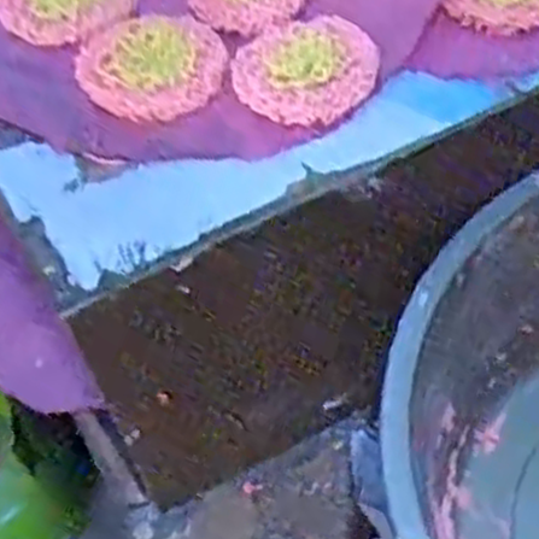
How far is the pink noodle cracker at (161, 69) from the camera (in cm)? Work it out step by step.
Endpoints: (75, 69), (227, 69)
Actual span ≈ 8.2 cm
Apparent span = 227 − 75 = 152 px
Focal length ≈ 930 px
Depth = focal length × actual span ÷ apparent span = 930 × 8.2 ÷ 152 = 50.2 cm
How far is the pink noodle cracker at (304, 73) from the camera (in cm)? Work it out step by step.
Endpoints: (229, 73), (379, 73)
Actual span ≈ 8.1 cm
Apparent span = 379 − 229 = 150 px
Depth = focal length × actual span ÷ apparent span = 930 × 8.1 ÷ 150 = 50.2 cm
